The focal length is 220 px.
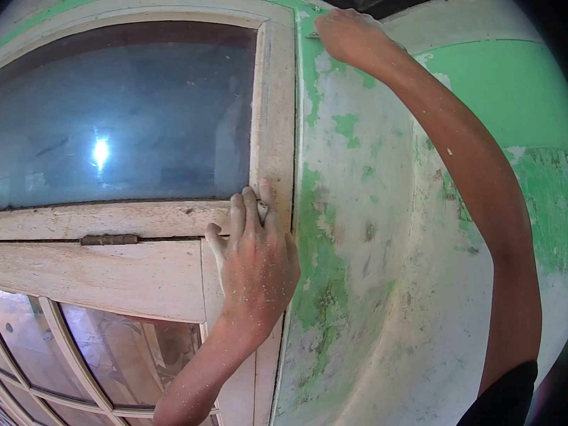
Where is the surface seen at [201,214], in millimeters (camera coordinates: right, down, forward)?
(-102, 1, 256)

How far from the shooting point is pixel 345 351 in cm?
43.9

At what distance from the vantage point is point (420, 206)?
0.433m

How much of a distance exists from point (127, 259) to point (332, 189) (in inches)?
12.27

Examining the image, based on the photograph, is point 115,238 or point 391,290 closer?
point 115,238

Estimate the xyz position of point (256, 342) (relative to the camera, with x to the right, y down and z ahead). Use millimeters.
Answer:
(-25, 125, 185)

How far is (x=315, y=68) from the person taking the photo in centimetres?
29.5

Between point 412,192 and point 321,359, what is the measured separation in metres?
0.433

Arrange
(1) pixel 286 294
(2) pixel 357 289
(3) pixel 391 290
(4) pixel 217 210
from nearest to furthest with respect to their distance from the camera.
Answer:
(1) pixel 286 294
(4) pixel 217 210
(2) pixel 357 289
(3) pixel 391 290

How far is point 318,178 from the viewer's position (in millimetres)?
324

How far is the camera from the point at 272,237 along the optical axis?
225 mm

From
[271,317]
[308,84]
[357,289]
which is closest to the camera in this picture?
[271,317]

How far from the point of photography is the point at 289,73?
28.1 cm

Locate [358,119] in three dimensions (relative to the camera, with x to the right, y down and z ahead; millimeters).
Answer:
(135, -164, 345)

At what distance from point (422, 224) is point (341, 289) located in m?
0.244

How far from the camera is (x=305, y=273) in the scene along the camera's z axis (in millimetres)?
340

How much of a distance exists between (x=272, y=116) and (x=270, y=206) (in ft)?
0.412

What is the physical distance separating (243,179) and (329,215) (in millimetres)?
145

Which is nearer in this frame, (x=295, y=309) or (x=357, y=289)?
(x=295, y=309)

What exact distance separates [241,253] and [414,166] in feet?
1.440

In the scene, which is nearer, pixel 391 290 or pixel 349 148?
pixel 349 148

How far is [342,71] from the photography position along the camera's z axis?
1.043ft

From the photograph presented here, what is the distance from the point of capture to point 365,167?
14.47 inches
